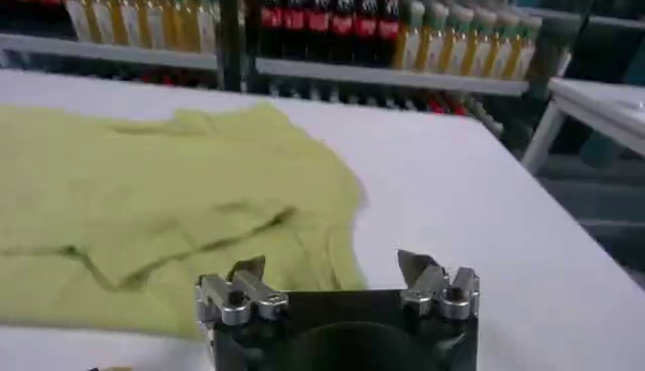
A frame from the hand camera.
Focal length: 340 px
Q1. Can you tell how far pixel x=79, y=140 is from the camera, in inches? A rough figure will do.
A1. 15 in

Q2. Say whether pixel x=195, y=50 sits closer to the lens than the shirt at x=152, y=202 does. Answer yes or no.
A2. no

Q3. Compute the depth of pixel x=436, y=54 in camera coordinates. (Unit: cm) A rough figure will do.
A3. 102 cm

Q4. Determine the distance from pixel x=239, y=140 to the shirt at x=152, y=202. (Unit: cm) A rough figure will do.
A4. 14 cm

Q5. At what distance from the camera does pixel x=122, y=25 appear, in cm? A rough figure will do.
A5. 97 cm

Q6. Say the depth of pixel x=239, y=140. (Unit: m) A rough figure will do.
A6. 0.42 m

